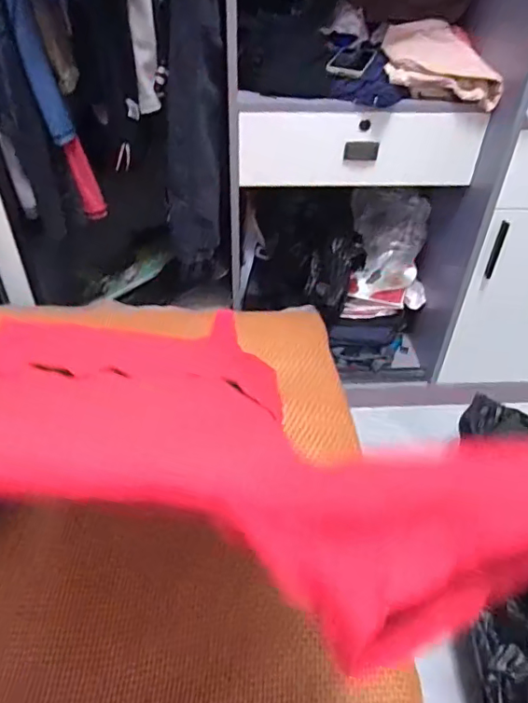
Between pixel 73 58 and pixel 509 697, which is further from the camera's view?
pixel 73 58

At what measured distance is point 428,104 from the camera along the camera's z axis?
1.038m

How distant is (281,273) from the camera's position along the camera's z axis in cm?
144.1

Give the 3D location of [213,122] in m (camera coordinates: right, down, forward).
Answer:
(-0.102, -0.461, 1.047)

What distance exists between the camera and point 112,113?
1.070 metres

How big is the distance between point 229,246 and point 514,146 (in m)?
0.622

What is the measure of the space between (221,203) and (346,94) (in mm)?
341

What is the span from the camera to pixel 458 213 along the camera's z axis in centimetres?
122.5

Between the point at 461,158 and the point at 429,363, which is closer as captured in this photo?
the point at 461,158

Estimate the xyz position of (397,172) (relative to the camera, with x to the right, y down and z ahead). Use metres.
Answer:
(0.288, -0.386, 1.116)

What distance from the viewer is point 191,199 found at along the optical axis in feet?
3.805

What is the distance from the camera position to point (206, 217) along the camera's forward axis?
1.184 metres

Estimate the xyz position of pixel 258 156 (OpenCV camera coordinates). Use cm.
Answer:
(-1.1, -41.4, 109.9)

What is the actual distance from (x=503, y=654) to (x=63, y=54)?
1.331 metres

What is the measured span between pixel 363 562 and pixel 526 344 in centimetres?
135.7

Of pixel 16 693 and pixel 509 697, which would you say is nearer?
pixel 16 693

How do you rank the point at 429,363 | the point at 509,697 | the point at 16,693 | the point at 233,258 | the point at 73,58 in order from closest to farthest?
the point at 16,693
the point at 509,697
the point at 73,58
the point at 233,258
the point at 429,363

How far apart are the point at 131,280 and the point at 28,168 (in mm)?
451

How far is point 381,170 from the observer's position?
111.9cm

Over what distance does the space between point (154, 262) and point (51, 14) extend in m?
0.647

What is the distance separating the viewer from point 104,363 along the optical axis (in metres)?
0.555

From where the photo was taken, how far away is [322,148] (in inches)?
43.18

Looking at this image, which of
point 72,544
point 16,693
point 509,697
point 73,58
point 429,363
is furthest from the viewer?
point 429,363
